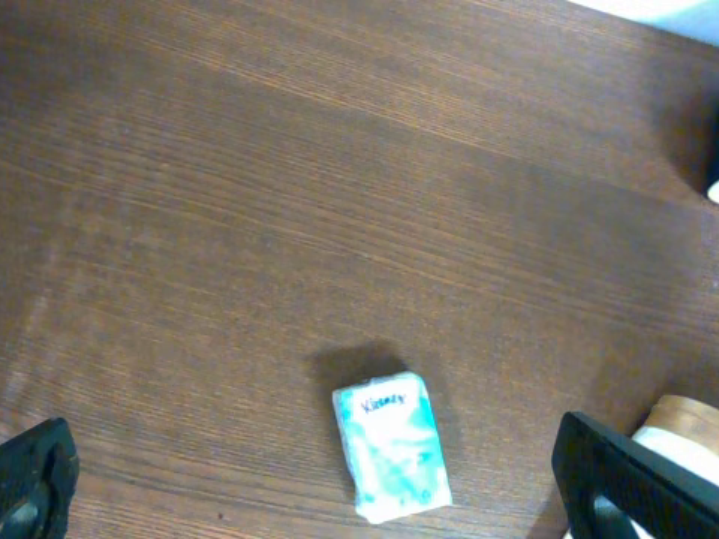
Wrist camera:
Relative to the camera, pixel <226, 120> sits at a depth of 327 millimeters.
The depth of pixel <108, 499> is 266 millimeters.
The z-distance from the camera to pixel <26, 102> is 302 millimeters.
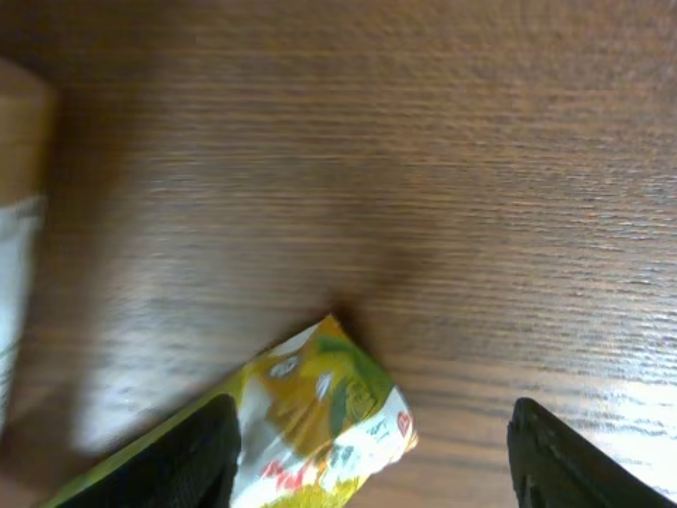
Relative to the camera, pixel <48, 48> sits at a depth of 135 millimeters.
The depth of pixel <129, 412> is 166 millimeters.
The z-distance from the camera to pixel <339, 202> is 128 millimeters.
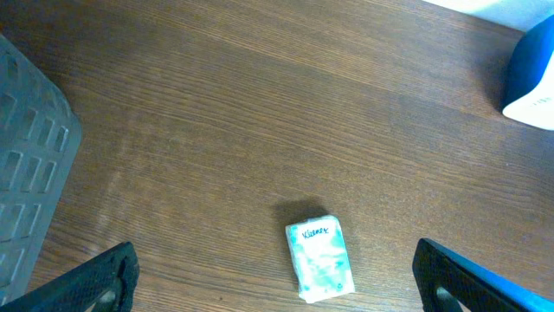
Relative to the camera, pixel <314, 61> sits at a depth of 350 millimeters.
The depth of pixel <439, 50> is 376 millimeters.
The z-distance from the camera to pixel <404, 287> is 307 millimeters.
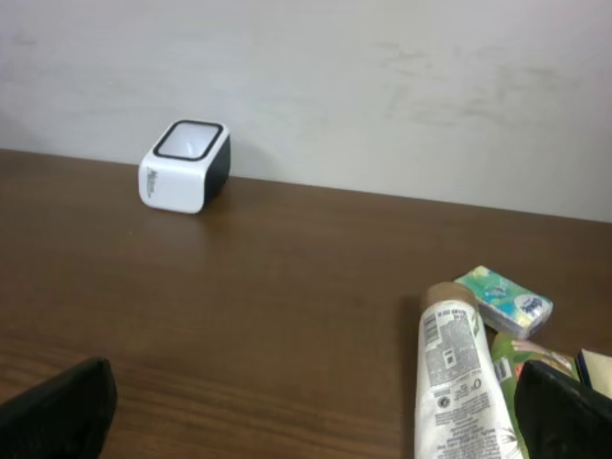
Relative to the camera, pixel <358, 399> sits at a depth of 300 millimeters.
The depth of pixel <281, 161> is 639 millimeters.
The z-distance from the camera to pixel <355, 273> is 442 millimeters.
